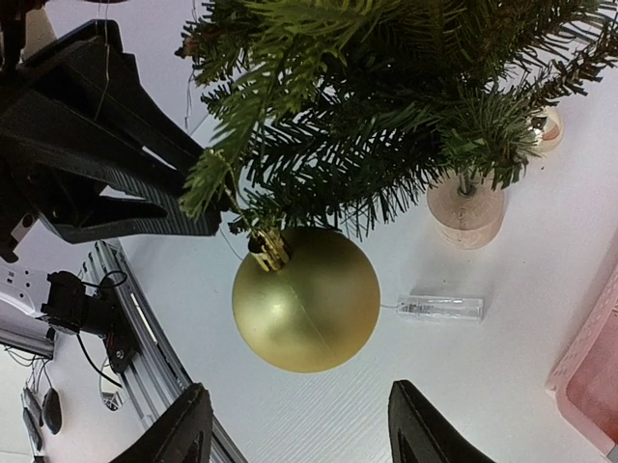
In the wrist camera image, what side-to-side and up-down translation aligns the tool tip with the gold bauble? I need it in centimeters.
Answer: right 0.3 / up 2.1
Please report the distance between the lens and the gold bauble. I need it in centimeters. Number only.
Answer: 10.7
